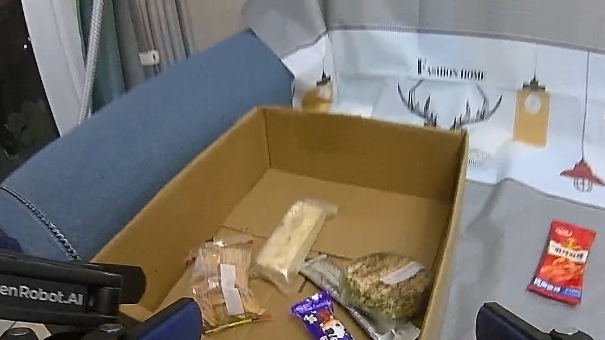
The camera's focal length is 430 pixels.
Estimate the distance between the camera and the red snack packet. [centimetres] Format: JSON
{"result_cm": 45.7}
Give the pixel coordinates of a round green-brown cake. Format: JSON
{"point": [389, 278]}
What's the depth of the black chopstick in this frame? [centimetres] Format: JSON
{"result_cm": null}
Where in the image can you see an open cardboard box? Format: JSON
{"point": [451, 233]}
